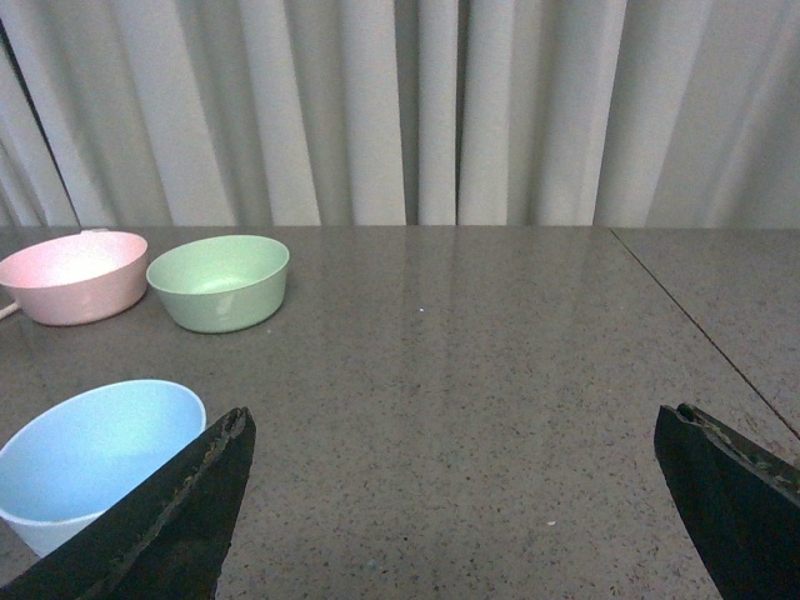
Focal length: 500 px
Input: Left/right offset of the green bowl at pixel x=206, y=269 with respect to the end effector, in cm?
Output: My estimate is 19.7 cm left.
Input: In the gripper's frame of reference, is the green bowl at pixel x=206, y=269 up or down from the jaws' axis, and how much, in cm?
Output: It's 14.0 cm down.
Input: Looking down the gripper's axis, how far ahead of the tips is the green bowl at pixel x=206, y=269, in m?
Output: Approximately 0.357 m.
